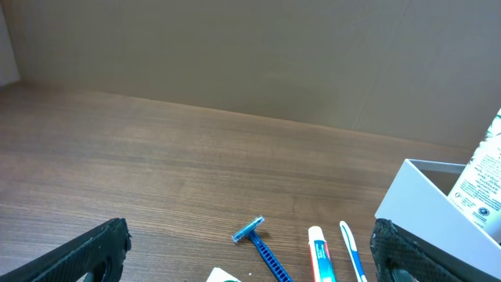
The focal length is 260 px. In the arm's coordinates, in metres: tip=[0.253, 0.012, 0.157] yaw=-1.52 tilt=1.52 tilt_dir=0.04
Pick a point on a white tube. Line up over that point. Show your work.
White tube: pixel (475, 192)
Going straight down, the gripper lands: below the picture
Gap right in the picture ≈ 0.225 m
Gap up in the picture ≈ 0.119 m
Picture right, in the arm's axes = (cos(yaw), sin(yaw)) = (cos(-1.52), sin(-1.52)) = (0.051, -0.999)
Picture up, in the arm's axes = (-sin(yaw), cos(yaw)) = (0.999, 0.051)
Move = gap right * picture right + gap up * picture up = 0.225 * (0.051, -0.999) + 0.119 * (0.999, 0.051) = (0.130, -0.219) m
Goal = tip + move = (0.253, 0.012) + (0.130, -0.219) = (0.383, -0.207) m
Distance to move = sqrt(0.130^2 + (-0.219)^2) = 0.255 m
Already lined up (within 0.02 m)? 0.255 >= 0.02, so no
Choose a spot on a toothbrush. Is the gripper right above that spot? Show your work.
Toothbrush: pixel (348, 238)
Going straight down, the gripper lands: below the picture
Gap right in the picture ≈ 0.150 m
Gap up in the picture ≈ 0.148 m
Picture right, in the arm's axes = (cos(yaw), sin(yaw)) = (cos(-1.52), sin(-1.52)) = (0.051, -0.999)
Picture up, in the arm's axes = (-sin(yaw), cos(yaw)) = (0.999, 0.051)
Move = gap right * picture right + gap up * picture up = 0.150 * (0.051, -0.999) + 0.148 * (0.999, 0.051) = (0.156, -0.142) m
Goal = tip + move = (0.253, 0.012) + (0.156, -0.142) = (0.409, -0.130) m
Distance to move = sqrt(0.156^2 + (-0.142)^2) = 0.211 m
Lined up (within 0.02 m)? 0.211 >= 0.02, so no
